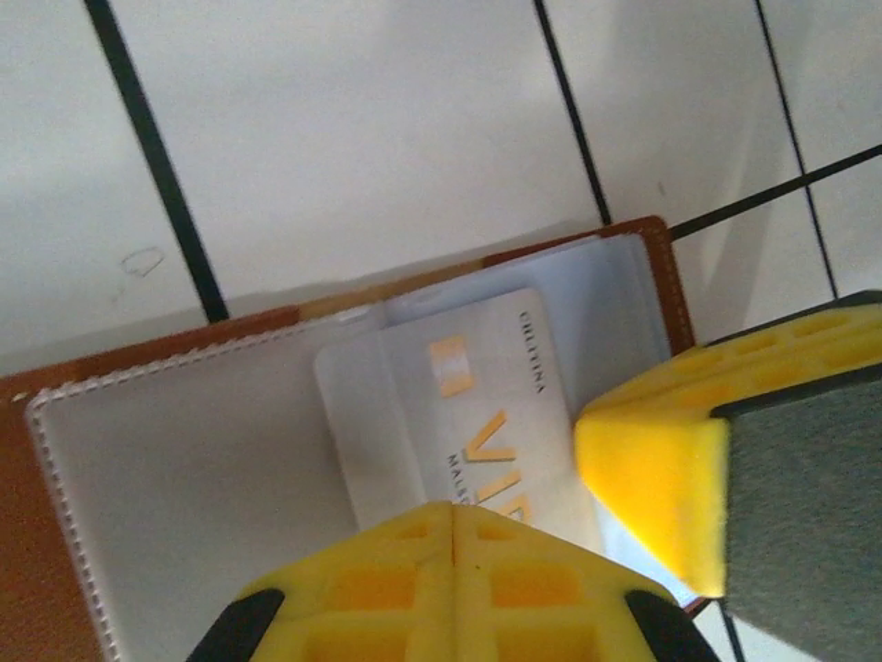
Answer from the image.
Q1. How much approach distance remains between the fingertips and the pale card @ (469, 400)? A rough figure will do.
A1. Approx. 3 cm.

